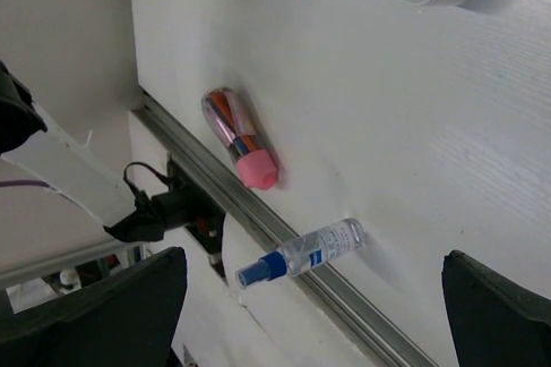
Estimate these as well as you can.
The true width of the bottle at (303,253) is 3.0 centimeters.
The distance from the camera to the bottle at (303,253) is 39.7 centimeters.
